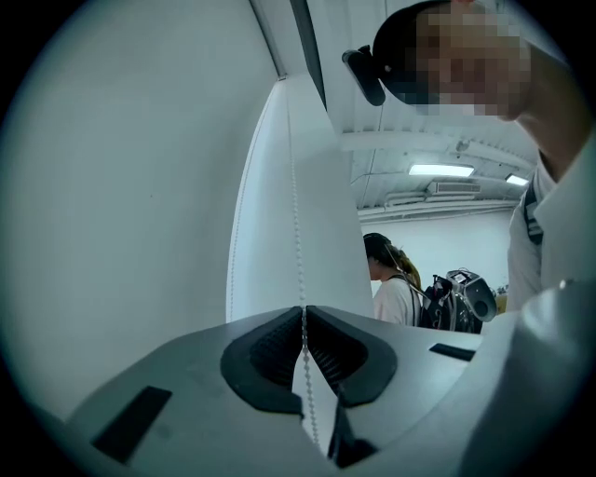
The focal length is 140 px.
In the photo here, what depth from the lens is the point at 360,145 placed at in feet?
4.29

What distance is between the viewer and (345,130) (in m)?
1.29

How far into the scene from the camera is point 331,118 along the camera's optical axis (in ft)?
3.83

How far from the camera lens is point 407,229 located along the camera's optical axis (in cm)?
240.0

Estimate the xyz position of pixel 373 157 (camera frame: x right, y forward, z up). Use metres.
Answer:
(0.997, 1.630, 1.081)

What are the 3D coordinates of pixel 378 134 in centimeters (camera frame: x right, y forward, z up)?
(87.7, 124.7, 115.6)

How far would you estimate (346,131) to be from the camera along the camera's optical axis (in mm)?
1298

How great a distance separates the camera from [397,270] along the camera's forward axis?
0.54 metres

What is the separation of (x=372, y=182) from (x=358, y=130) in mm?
1015

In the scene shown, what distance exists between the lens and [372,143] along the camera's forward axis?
1272 mm

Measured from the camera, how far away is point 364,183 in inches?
84.31

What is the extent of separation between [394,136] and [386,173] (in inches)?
28.48

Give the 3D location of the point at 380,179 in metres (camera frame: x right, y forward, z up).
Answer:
(1.297, 2.003, 0.943)

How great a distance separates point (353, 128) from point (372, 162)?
2.139ft

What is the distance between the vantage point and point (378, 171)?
1.86 metres
